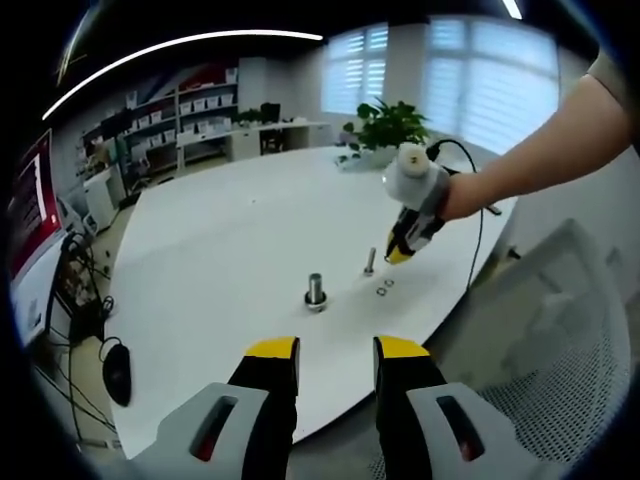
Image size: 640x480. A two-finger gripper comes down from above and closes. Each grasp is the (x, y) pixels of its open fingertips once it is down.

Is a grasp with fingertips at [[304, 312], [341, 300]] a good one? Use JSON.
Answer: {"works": false, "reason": "misses"}

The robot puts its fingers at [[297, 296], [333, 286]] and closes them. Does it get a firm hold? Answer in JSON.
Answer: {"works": true}

